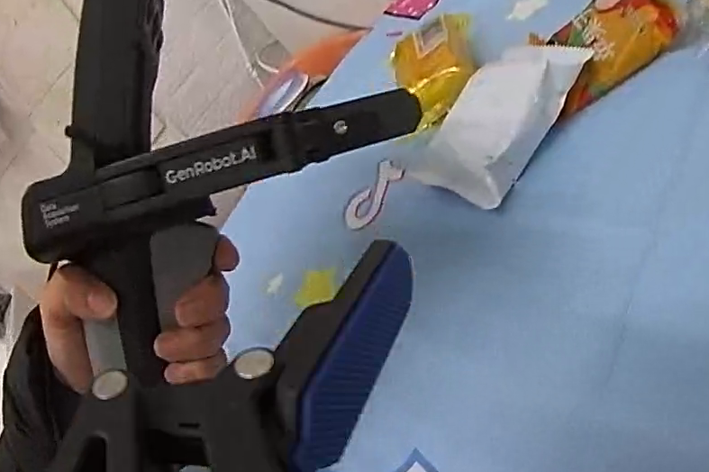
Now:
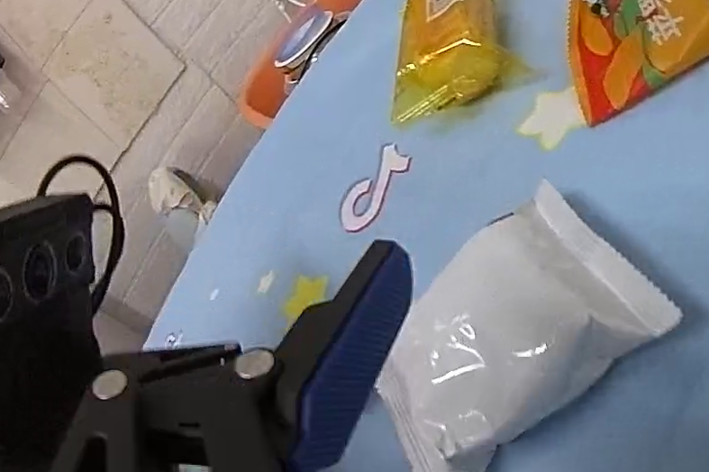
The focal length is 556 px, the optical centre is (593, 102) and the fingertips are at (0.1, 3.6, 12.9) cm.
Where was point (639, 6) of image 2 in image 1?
[582, 38]
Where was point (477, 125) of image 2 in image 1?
[458, 140]
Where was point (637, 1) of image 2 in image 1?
[581, 34]
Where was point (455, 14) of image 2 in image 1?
[442, 51]
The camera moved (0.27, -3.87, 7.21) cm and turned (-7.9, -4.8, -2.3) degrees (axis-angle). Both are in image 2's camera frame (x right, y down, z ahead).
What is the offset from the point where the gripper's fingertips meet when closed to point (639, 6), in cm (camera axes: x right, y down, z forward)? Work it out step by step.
In image 1: (582, 38)
Lens distortion: small
With the camera's turn undone = (582, 38) rotated by (7.9, 4.8, 2.3) degrees = (633, -41)
Shift in y = -41 − 6 = -47 px
Pixels from centre = -41 − 102 = -143 px
Depth = (focal length × move down − pixels from centre × move ahead) ÷ shift = (556 × (-3.87) − (-143) × 7.21) ÷ (-47) = (-2151.72 − (-1031.03)) ÷ (-47) = -1120.69 ÷ (-47) = 23.8 cm
Right of the camera = (x − centre x) × depth ÷ focal length = (639 − 593) × 23.8 ÷ 556 = 2.0 cm
Down from the camera = (y − centre y) × depth ÷ focal length = (6 − 102) × 23.8 ÷ 556 = -4.1 cm
From the fingertips = (right, down, depth) − fingertips = (2.0, -4.1, 23.8) − (0.1, 3.6, 12.9) = (1.9, -7.7, 10.9) cm
Is that point where the fingertips would close? no
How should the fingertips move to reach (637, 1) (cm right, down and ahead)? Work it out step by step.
In image 1: (581, 34)
Lens distortion: small
With the camera's turn undone = (581, 34) rotated by (7.9, 4.8, 2.3) degrees = (632, -45)
Shift in y = -45 − 1 = -46 px
Pixels from centre = -45 − 102 = -147 px
Depth = (focal length × move down − pixels from centre × move ahead) ÷ shift = (556 × (-3.87) − (-147) × 7.21) ÷ (-46) = (-2151.72 − (-1059.87)) ÷ (-46) = -1091.85 ÷ (-46) = 23.7 cm
Right of the camera = (x − centre x) × depth ÷ focal length = (637 − 593) × 23.7 ÷ 556 = 1.9 cm
Down from the camera = (y − centre y) × depth ÷ focal length = (1 − 102) × 23.7 ÷ 556 = -4.3 cm
From the fingertips = (right, down, depth) − fingertips = (1.9, -4.3, 23.7) − (0.1, 3.6, 12.9) = (1.8, -7.9, 10.8) cm
Is that point where the fingertips would close? no
